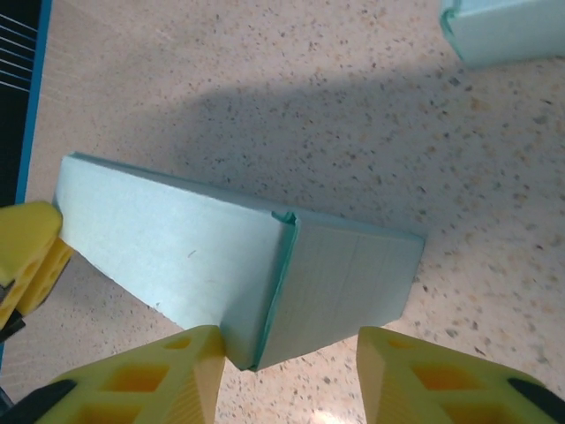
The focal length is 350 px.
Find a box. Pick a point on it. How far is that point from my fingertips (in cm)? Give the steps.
Where the fingertips would meet: pixel (288, 344), depth ≈ 9.3 cm
Box: pixel (194, 256), depth ≈ 10.1 cm
Forward = object depth - fingertip depth = 10.1 - 9.3 = 0.8 cm
Right of the fingertips ≈ -2.7 cm
Down from the fingertips ≈ -2.3 cm
Total distance = √(forward² + right² + down²) = √(0.8² + (-2.7)² + (-2.3)²) = 3.6 cm
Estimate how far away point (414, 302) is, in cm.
16.0
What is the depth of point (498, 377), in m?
0.063
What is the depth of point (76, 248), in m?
0.155
